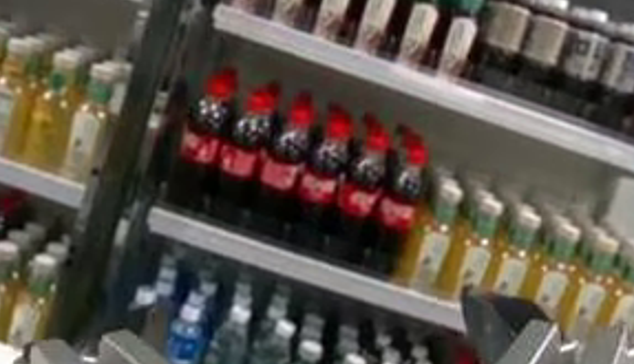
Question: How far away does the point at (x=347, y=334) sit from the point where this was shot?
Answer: Roughly 1408 millimetres.

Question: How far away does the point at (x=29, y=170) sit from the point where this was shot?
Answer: Roughly 1200 millimetres.

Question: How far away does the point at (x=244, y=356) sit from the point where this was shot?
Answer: Roughly 1277 millimetres.

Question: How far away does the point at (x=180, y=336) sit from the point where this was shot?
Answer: Roughly 1251 millimetres.

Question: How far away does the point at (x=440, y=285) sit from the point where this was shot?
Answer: Roughly 1286 millimetres.

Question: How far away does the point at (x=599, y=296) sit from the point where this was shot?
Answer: Roughly 1284 millimetres.

